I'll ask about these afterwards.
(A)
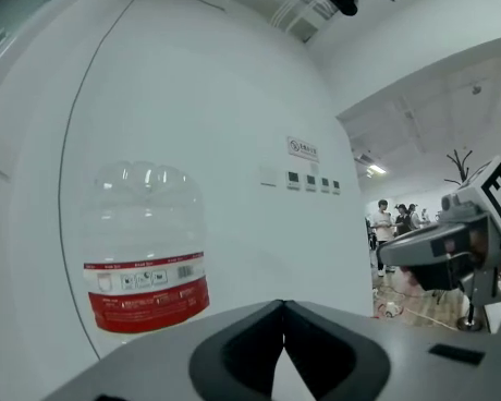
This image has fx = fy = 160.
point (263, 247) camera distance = 66 cm.
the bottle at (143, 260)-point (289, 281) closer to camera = The bottle at (143, 260).
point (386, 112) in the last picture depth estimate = 261 cm.
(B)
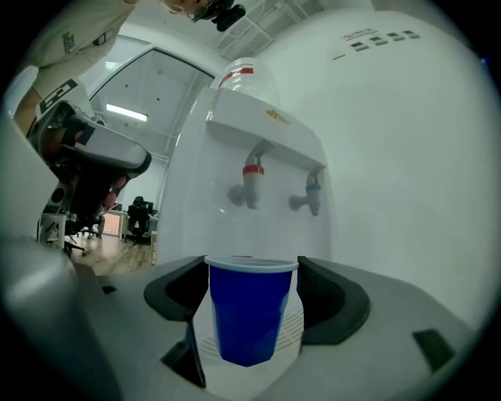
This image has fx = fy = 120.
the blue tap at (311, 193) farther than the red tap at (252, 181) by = 5 cm.
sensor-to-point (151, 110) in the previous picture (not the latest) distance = 56 cm.
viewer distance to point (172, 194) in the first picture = 26 cm.
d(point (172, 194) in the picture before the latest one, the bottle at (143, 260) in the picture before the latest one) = 11 cm.
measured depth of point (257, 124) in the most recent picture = 17 cm.
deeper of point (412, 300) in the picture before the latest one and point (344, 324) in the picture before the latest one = Point (412, 300) in the picture before the latest one.
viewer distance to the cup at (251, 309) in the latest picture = 6 cm.
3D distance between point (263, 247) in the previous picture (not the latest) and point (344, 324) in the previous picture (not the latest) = 61 cm.
